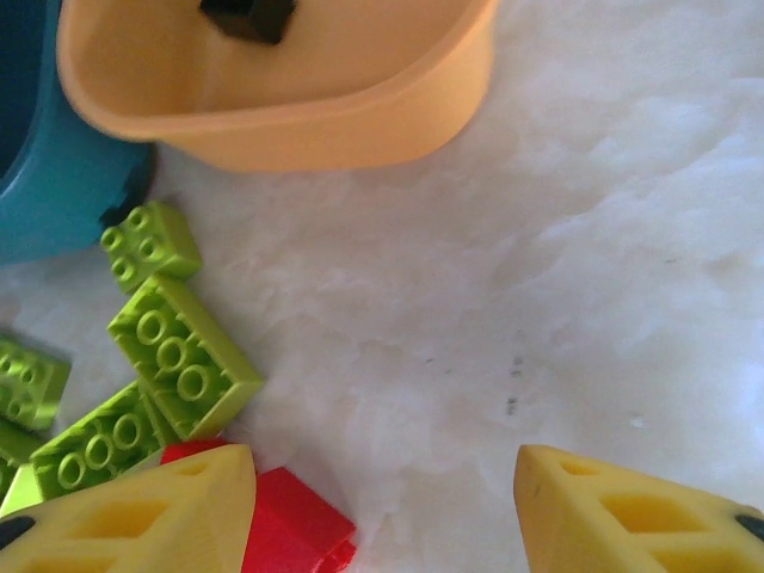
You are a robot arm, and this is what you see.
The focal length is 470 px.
- If the orange tub at pixel <247, 116> swapped spots with whatever lies at the centre of the frame, would the centre item head left or right?
- left
- Going by the picture, should the orange tub at pixel <247, 116> be shifted right or left to make it less off-centre?
- right
